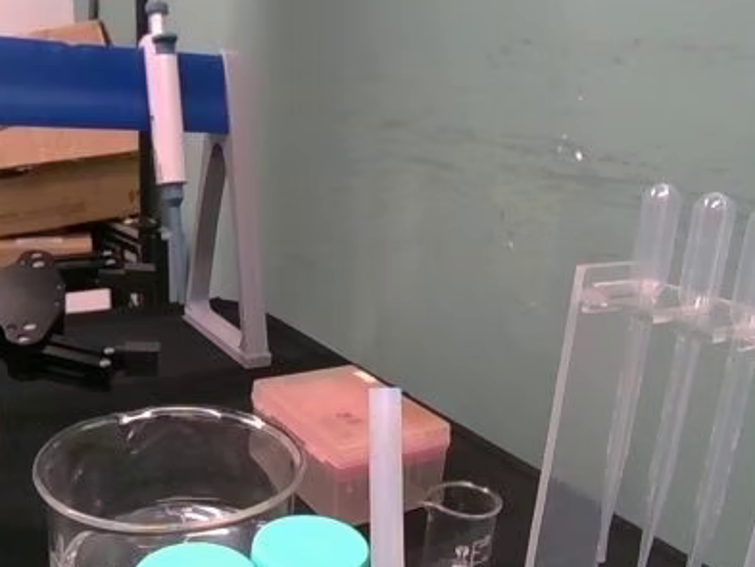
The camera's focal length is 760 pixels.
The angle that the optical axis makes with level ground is 14°.
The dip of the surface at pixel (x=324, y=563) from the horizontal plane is 4°.
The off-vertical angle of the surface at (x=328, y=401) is 89°.
